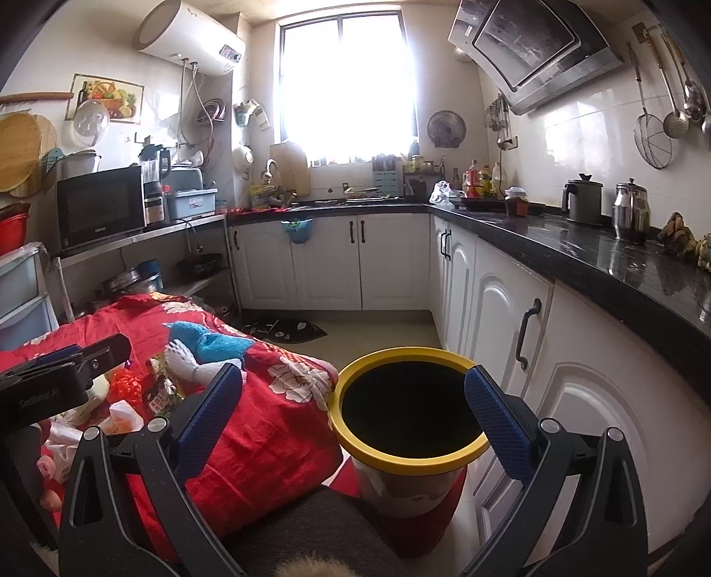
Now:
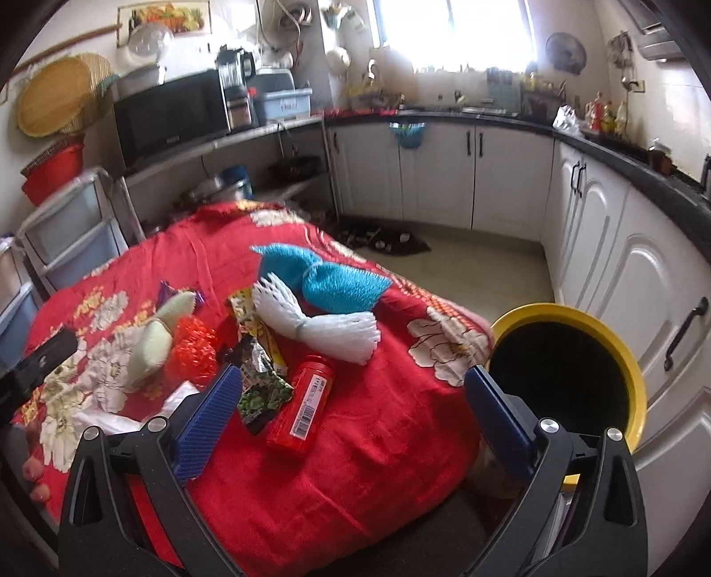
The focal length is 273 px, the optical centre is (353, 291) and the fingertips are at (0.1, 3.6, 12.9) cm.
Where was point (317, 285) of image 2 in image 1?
[206, 346]
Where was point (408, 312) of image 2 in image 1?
[268, 361]
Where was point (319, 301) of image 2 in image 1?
[207, 356]
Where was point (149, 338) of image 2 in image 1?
[94, 380]
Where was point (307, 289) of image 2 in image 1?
[200, 349]
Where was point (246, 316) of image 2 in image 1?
[161, 368]
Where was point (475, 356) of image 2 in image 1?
[317, 384]
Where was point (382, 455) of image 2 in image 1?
[249, 442]
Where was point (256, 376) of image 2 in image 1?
[167, 398]
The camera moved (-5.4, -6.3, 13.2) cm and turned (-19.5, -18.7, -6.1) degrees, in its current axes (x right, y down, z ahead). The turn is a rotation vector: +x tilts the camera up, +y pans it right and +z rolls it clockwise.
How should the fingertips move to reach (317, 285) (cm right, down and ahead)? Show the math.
In image 1: (206, 346)
Lens distortion: too large to triangulate
Depth ≈ 28.4 cm
Right of the camera = (x - centre x) * depth / focal length = (317 - 353) * 28.4 / 273 = -3.7 cm
Down from the camera = (y - centre y) * depth / focal length = (285 - 291) * 28.4 / 273 = -0.6 cm
From the fingertips = (right, down, depth) - fingertips = (-3.7, -0.6, 28.4) - (0.1, 3.6, 12.9) = (-3.8, -4.2, 15.5) cm
Between the fingers? no
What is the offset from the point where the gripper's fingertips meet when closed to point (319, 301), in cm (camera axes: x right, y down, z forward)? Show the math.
In image 1: (207, 356)
Lens distortion: too large to triangulate
Depth ≈ 27.6 cm
Right of the camera = (x - centre x) * depth / focal length = (319 - 353) * 27.6 / 273 = -3.4 cm
Down from the camera = (y - centre y) * depth / focal length = (301 - 291) * 27.6 / 273 = 1.0 cm
From the fingertips = (right, down, depth) - fingertips = (-3.4, 1.0, 27.6) - (0.1, 3.6, 12.9) = (-3.5, -2.6, 14.7) cm
Between the fingers? no
